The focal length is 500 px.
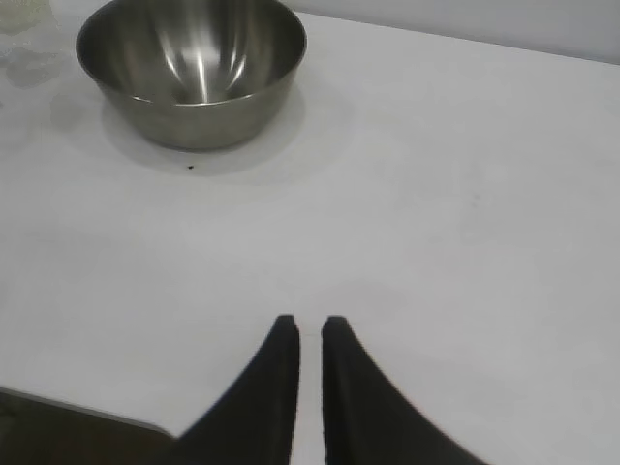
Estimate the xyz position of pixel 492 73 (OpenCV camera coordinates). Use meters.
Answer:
(0.219, -0.182, 0.612)

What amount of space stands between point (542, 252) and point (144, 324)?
33.1cm

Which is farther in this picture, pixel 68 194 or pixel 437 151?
pixel 437 151

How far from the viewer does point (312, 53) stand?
0.62 m

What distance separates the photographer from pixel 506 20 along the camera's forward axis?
67.3 cm

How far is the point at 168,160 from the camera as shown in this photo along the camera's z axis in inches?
18.85

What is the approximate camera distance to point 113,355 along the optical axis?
348 mm

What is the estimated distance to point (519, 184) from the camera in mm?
484

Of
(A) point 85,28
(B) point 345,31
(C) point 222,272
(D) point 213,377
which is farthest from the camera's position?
(B) point 345,31

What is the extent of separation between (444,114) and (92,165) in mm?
367

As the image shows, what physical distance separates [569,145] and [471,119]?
0.338 feet

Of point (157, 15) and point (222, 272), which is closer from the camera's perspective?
point (222, 272)

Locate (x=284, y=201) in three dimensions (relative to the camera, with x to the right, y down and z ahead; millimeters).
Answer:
(-26, -19, 453)

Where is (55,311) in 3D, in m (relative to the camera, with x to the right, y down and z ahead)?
(-0.188, 0.066, 0.367)

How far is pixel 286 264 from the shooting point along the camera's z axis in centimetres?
40.6

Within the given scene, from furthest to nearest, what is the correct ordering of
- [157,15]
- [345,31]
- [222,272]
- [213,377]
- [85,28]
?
1. [345,31]
2. [157,15]
3. [85,28]
4. [222,272]
5. [213,377]

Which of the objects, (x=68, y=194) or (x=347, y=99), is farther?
(x=347, y=99)

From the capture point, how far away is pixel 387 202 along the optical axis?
1.505 feet

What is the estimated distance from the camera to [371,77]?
1.940 feet

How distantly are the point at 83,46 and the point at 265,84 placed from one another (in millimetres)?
179

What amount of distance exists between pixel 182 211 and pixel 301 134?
15.4cm

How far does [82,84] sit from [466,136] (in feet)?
1.37

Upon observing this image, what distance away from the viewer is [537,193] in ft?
1.57
